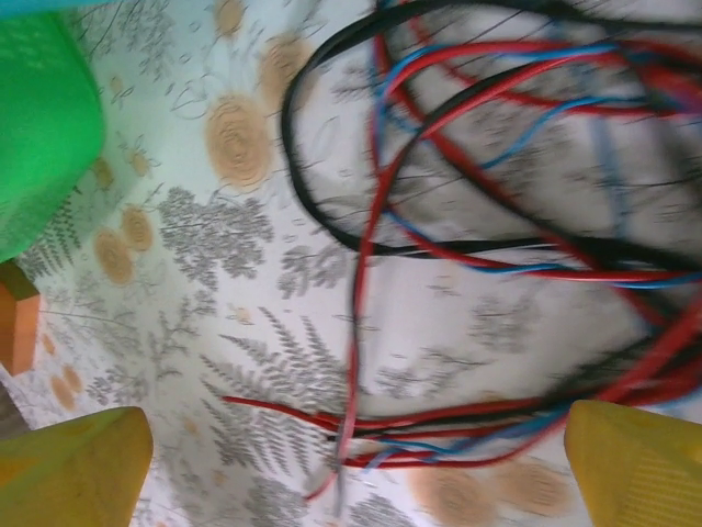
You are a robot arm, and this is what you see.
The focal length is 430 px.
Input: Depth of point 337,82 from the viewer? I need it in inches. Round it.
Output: 6
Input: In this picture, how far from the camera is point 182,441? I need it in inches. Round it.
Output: 13
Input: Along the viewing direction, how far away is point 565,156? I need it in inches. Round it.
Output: 5
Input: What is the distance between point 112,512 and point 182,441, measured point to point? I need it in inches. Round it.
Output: 11
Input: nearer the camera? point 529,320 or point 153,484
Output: point 529,320
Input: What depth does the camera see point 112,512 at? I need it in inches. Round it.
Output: 3
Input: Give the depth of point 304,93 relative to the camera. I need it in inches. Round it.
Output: 7
